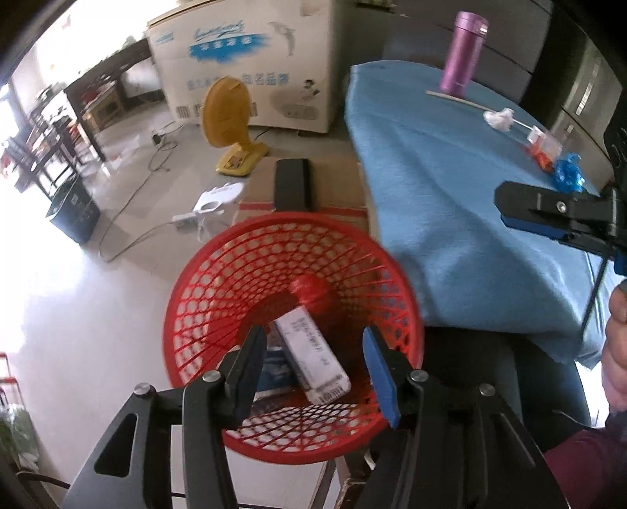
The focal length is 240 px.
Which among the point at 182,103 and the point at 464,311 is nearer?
the point at 464,311

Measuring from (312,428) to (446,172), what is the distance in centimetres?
29.0

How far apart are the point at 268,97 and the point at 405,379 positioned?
4.258 ft

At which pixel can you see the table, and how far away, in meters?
(451, 188), 0.204 meters

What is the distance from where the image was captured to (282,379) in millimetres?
224

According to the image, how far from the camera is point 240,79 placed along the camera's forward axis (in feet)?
2.920

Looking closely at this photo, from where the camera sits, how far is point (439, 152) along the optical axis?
230 millimetres

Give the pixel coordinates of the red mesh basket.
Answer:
(294, 333)

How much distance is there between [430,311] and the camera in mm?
215

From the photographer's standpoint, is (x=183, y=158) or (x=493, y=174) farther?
(x=183, y=158)

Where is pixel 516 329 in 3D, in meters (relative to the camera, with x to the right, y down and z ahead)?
(0.196, 0.059, 0.166)

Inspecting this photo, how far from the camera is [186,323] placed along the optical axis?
0.703 ft

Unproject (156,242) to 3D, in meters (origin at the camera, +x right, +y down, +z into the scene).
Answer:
(-0.687, -0.115, 0.882)

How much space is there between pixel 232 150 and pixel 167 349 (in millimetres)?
1110

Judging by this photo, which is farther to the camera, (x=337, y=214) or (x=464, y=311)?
(x=337, y=214)

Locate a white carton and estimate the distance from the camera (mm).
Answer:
(314, 356), 238 mm

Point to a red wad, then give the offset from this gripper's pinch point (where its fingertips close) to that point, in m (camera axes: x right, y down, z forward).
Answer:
[312, 292], offset (-0.002, -0.007, 0.150)

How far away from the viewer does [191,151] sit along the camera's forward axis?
115.1 cm

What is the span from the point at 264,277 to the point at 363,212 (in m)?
0.218

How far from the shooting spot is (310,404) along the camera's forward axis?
23.4 cm

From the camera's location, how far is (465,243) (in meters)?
0.191
